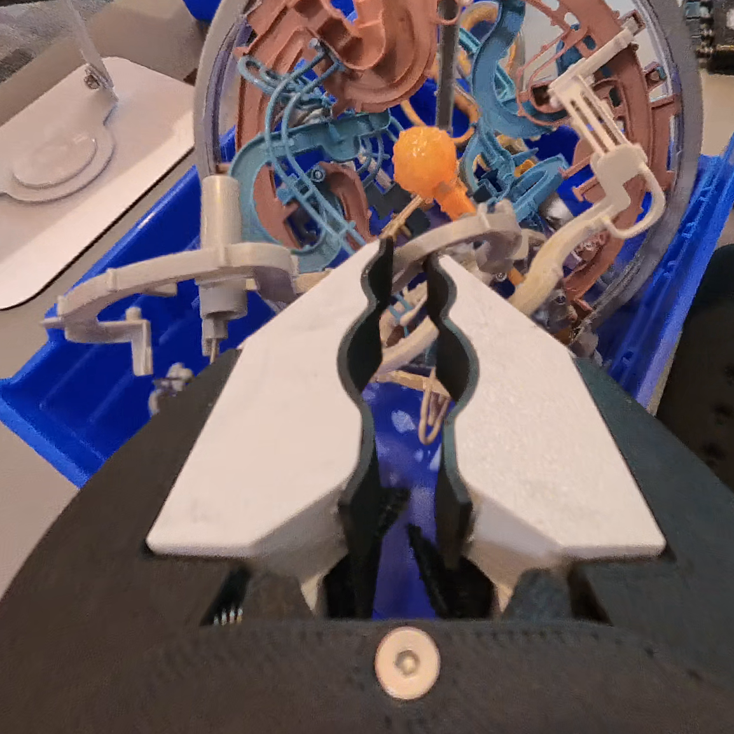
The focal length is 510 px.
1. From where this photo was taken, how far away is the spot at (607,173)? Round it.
16 cm
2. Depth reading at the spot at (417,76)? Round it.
18 cm
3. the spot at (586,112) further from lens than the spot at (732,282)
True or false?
false
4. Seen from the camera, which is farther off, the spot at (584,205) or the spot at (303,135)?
the spot at (584,205)
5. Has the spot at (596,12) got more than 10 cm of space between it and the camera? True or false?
true
